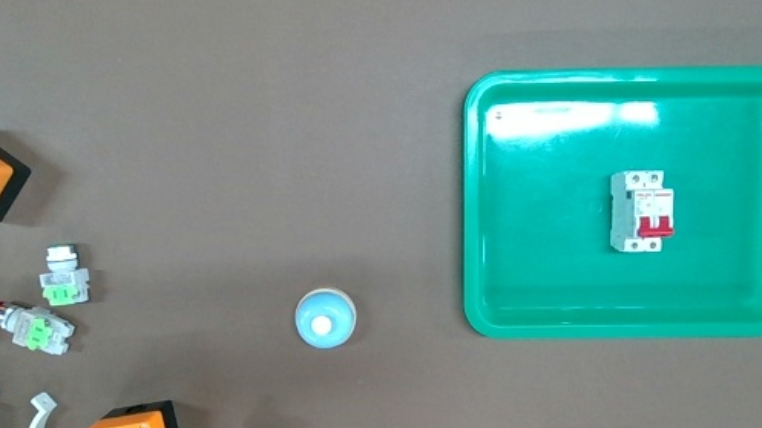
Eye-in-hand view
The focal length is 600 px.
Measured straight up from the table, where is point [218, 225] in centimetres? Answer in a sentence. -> It's 0.0 cm up.
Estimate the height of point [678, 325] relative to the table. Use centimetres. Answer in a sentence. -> It's 2.8 cm up.
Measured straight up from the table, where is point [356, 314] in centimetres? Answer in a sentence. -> Its height is 1.8 cm.
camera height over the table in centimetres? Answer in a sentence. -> It's 62.1 cm up.
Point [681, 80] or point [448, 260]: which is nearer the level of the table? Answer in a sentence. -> It's point [448, 260].
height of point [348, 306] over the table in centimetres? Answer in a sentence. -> Its height is 2.5 cm.
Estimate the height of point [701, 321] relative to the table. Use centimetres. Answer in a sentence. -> It's 2.5 cm up.
